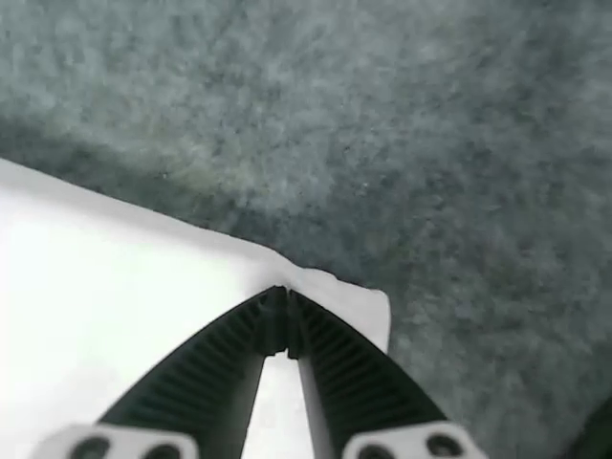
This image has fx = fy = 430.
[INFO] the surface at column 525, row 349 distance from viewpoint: 152 mm
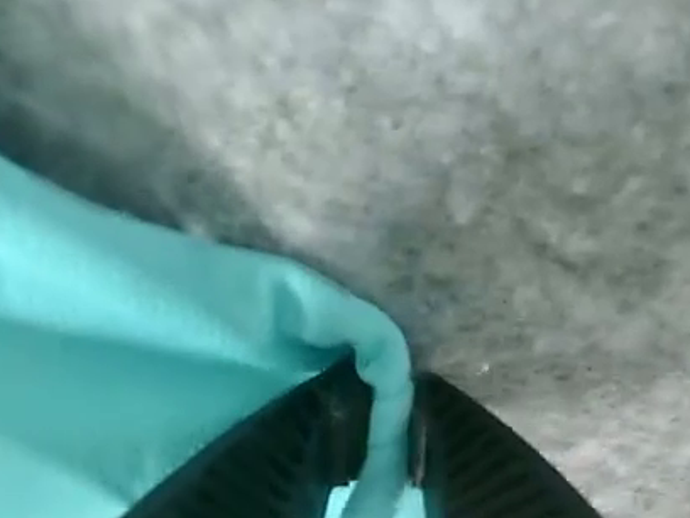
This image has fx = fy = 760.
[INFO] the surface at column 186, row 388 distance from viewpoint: 133 mm
